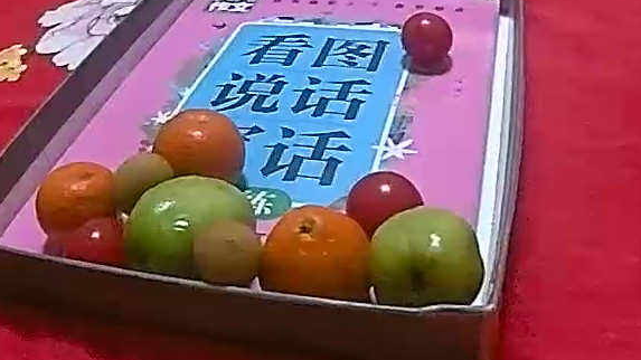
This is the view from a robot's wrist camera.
Starting from the middle of the photo, should the arm slide left or right to avoid the green apple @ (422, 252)? Format: JSON
Answer: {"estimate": "left"}
A person facing the same way as the camera: which side of the orange @ (316, 252) is the green apple on for them, left or right? Format: JSON
Answer: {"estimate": "right"}
